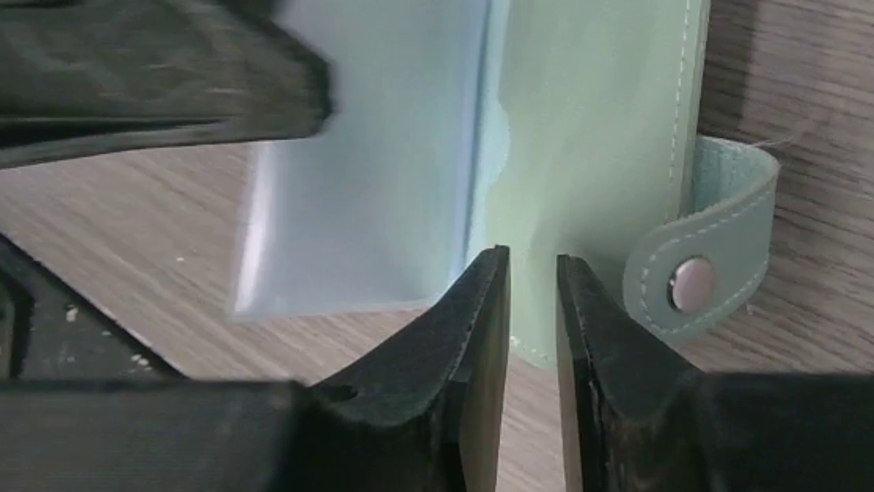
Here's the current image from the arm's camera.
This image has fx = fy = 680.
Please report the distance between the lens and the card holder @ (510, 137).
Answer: 6 inches
